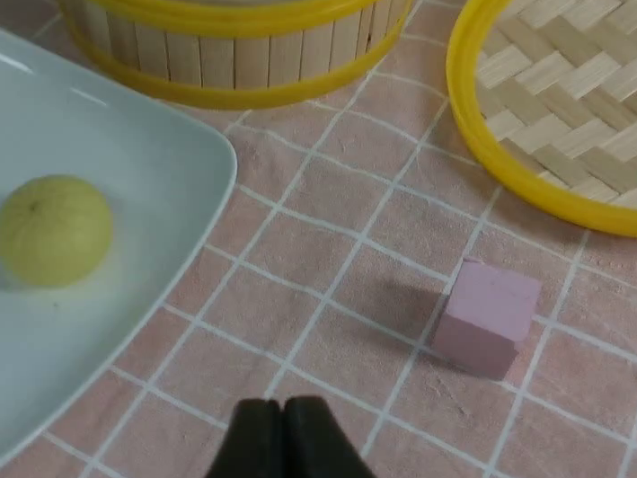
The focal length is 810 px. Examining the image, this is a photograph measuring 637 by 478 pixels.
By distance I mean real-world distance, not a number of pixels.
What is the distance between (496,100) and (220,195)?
0.579 ft

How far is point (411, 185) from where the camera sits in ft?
1.43

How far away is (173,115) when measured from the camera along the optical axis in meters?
0.43

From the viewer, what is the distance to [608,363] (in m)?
0.38

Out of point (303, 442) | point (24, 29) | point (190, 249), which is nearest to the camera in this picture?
point (303, 442)

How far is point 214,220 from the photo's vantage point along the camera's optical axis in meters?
0.39

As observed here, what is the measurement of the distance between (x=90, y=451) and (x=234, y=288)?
0.10 meters

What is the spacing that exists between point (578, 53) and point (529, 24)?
3.4cm

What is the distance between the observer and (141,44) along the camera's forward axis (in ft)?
1.45

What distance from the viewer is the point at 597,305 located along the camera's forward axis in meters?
0.40

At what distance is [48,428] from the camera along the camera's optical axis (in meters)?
0.34

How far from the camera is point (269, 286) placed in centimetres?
39.2

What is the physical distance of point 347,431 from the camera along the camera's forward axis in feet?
1.15

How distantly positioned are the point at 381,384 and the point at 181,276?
10.2 centimetres

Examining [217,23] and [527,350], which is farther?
[217,23]

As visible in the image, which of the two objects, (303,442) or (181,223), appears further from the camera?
(181,223)

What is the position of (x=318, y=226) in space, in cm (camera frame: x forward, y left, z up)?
(41.5, 0.0, 0.6)

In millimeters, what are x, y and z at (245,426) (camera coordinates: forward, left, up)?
(104, 9, -24)

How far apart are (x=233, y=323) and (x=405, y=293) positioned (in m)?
0.08

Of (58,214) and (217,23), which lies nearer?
(58,214)

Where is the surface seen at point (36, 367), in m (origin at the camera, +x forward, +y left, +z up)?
(0.352, 0.125, -0.057)

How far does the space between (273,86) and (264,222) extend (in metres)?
0.09

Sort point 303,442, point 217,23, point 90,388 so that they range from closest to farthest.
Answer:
point 303,442 < point 90,388 < point 217,23
